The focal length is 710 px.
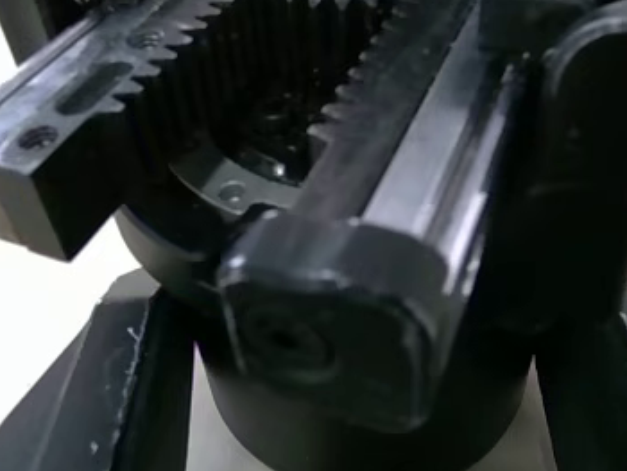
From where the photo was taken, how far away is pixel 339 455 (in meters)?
0.080

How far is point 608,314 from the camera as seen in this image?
0.212 ft

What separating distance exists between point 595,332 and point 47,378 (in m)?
0.055

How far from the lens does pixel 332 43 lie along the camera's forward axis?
72 millimetres

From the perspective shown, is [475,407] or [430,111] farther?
[475,407]

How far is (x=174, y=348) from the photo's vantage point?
7.5 cm

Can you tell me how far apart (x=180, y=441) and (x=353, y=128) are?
0.138 feet

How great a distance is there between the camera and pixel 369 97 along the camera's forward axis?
57 millimetres

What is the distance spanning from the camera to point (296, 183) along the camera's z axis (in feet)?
0.223

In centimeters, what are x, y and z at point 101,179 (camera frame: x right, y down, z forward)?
(-1.8, -0.5, 5.9)

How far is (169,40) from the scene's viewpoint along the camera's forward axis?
63 millimetres

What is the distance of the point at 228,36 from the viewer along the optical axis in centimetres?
6.7

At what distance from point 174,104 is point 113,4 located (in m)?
0.013

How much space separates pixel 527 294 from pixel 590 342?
0.042ft

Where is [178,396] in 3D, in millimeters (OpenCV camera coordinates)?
(-15, 17, 76)

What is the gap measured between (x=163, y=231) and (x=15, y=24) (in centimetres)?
2.8

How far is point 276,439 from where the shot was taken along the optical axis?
82mm

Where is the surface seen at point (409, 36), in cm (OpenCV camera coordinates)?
(0.8, -1.7, 6.2)

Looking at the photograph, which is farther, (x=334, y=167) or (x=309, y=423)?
(x=309, y=423)
